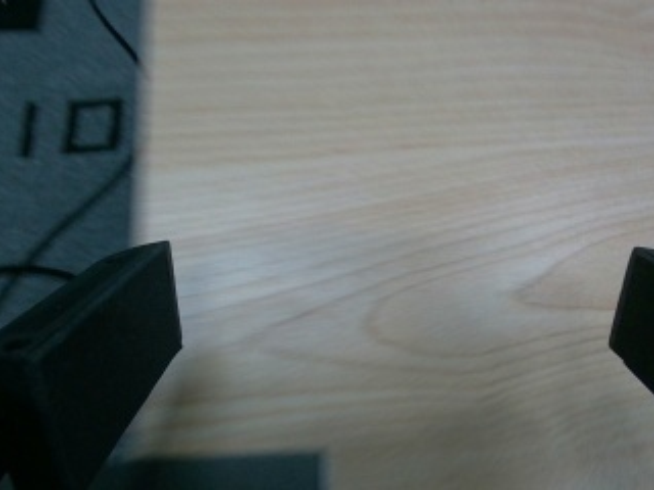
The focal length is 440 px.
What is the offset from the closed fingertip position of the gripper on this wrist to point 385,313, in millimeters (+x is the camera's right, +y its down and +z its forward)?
(-1, 12, 6)

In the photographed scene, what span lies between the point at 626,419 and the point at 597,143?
0.090m

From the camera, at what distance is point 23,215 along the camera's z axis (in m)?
0.901

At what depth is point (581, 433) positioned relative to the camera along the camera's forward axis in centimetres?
10.3

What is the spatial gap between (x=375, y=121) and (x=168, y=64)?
79 mm

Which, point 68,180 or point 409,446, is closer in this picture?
point 409,446

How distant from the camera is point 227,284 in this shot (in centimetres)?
12.2

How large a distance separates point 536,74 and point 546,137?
0.104 feet

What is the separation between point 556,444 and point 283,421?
6.6 centimetres

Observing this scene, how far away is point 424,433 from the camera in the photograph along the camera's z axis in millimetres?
104

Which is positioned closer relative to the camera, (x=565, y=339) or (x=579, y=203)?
(x=565, y=339)

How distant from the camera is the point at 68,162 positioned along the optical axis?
37.80 inches

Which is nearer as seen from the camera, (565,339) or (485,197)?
(565,339)

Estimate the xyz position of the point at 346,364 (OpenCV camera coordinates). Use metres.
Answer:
(0.005, 0.030, 0.111)

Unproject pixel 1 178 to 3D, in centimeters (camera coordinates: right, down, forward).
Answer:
(-66.6, -13.6, 93.8)

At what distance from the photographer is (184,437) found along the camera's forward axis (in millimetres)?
105

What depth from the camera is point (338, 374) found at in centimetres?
11.0

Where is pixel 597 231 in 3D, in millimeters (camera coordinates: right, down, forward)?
(82, -4, 130)

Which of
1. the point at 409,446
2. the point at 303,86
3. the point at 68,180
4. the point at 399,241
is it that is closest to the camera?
the point at 409,446

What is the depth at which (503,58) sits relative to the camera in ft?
0.543

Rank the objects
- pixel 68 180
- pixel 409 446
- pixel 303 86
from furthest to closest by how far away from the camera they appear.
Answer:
1. pixel 68 180
2. pixel 303 86
3. pixel 409 446

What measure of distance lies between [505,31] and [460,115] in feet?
0.174

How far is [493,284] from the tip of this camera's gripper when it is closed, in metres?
0.032

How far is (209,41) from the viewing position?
0.168 metres

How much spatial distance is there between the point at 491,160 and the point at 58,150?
1056 mm

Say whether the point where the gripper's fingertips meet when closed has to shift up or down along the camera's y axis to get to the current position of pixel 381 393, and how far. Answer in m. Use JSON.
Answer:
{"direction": "down", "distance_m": 0.030}

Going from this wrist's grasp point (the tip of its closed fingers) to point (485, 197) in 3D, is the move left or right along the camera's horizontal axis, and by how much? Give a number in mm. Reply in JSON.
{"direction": "right", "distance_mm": 32}
